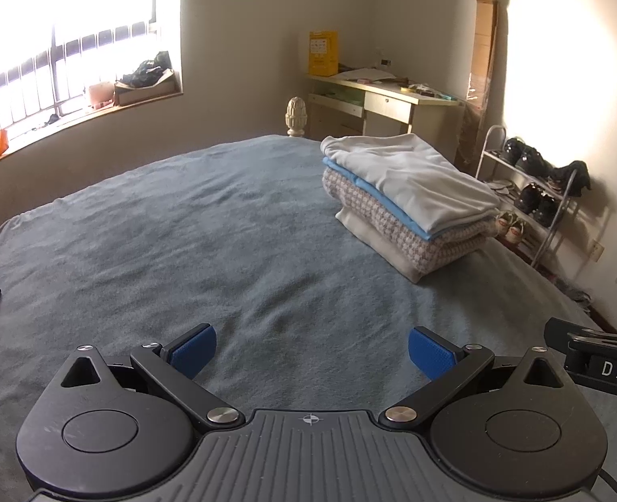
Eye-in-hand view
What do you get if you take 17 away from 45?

You get 28.

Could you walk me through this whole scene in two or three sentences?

A robot gripper with blue pads on its fingertips hovers over a wide surface covered in grey-blue fabric, with a stack of folded cloths near the far side. Behind it are a small desk with a yellow item on top and a metal rack holding shoes. Bright light comes in through a window on the left, where more things sit on the sill.

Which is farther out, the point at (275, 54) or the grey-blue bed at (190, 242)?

point at (275, 54)

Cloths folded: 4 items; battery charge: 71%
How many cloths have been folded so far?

So far, 4 items have been folded.

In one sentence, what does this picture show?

It shows a sunlit bedroom seen from above a two-fingered gripper, with folded cloths piled on a bed.

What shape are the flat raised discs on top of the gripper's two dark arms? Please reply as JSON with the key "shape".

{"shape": "round"}

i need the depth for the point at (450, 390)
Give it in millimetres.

68

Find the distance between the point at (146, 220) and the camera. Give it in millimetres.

602

